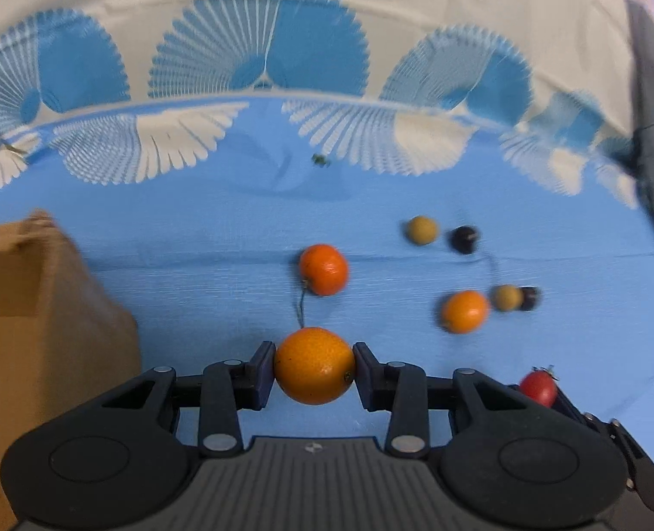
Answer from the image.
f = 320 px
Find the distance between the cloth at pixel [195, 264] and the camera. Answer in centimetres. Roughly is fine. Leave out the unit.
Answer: 24
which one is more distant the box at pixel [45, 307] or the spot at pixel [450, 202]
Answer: spot at pixel [450, 202]
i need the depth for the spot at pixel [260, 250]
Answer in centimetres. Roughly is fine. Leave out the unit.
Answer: 26
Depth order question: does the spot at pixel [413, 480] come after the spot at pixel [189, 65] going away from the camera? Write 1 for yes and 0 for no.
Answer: 0
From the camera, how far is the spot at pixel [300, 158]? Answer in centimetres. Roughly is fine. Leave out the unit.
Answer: 32
